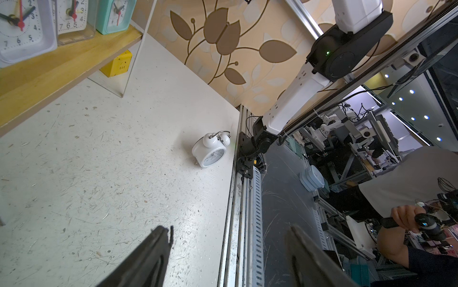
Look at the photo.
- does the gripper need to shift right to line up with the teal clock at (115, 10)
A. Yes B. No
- B
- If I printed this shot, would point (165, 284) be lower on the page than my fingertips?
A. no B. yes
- B
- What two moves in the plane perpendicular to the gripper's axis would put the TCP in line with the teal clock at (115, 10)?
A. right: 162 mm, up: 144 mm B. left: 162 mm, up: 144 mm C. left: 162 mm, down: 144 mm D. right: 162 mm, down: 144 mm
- B
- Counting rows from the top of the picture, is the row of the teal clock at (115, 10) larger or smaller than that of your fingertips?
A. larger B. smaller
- B
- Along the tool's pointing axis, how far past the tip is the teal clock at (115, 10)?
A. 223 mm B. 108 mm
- A
